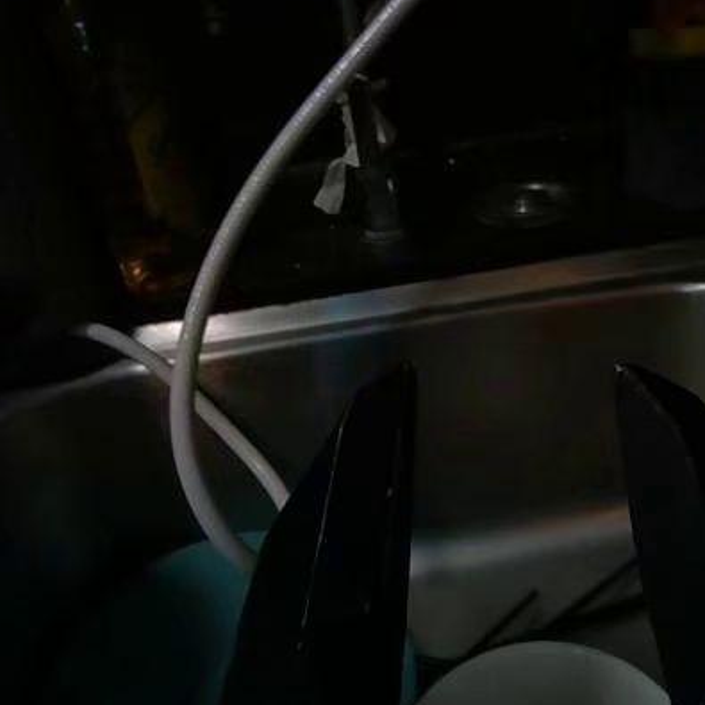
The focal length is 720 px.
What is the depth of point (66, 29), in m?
0.41
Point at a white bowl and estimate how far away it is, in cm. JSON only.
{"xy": [530, 677], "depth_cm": 38.2}
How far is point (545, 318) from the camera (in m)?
0.46
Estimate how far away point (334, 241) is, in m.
0.51
